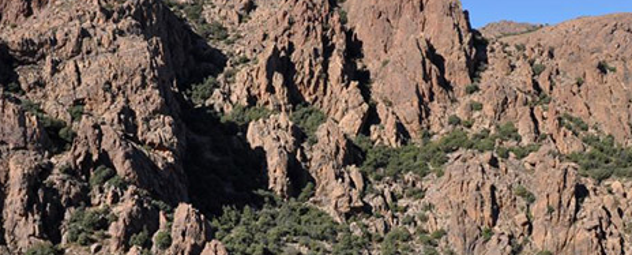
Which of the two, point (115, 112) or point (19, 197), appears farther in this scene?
point (115, 112)

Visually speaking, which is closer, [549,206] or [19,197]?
[19,197]

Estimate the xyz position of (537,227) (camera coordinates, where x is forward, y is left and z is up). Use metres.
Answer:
(77.86, -21.39, -9.61)

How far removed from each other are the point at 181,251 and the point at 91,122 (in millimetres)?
16504

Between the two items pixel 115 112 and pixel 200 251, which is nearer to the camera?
pixel 200 251

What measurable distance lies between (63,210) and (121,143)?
8.40 meters

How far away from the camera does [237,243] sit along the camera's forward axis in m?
73.1

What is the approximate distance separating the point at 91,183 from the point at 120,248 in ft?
24.6

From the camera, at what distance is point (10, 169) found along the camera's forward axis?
65.2 metres

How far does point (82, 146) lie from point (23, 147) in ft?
15.9

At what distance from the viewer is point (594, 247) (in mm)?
74085

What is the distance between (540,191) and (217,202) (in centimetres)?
3179

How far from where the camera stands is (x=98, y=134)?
72.1m

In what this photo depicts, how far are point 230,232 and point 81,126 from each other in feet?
54.6

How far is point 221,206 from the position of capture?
7954cm

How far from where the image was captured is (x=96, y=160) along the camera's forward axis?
70784mm

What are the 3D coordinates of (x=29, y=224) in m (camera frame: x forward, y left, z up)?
(64.15, 22.53, -7.60)

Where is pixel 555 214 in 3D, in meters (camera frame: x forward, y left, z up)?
(77.38, -22.98, -8.38)

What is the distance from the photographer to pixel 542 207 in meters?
78.2

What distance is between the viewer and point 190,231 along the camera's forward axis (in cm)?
6493

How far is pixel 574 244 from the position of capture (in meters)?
75.6
